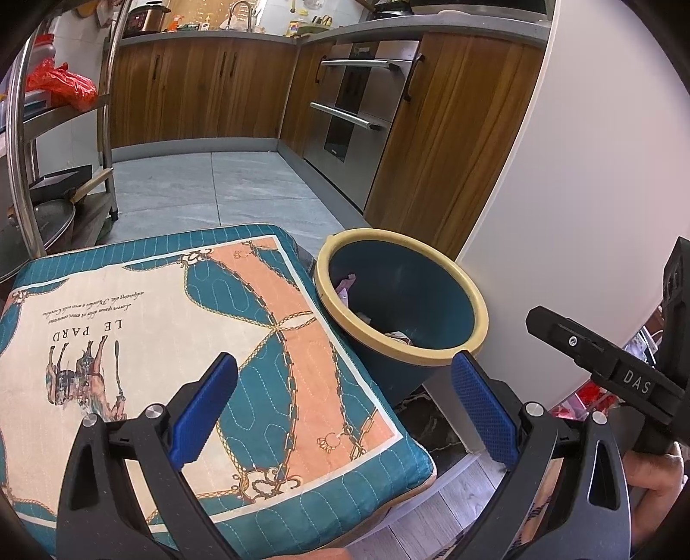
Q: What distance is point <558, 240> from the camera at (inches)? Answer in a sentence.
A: In this image, the depth of point <558, 240> is roughly 10.6 inches.
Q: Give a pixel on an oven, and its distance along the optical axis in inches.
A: <358, 112>, 30.6 inches
